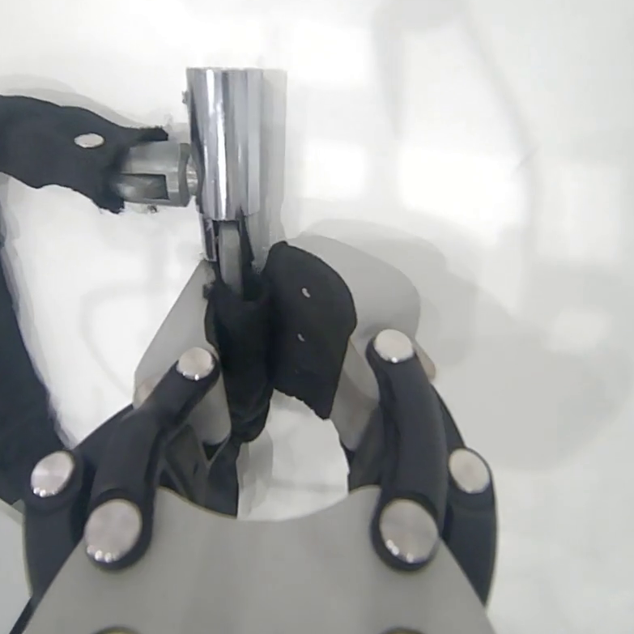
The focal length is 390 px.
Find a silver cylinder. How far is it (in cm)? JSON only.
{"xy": [223, 99], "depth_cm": 8.3}
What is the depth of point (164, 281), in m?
0.134
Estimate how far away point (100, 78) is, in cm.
10.7
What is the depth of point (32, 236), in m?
0.145
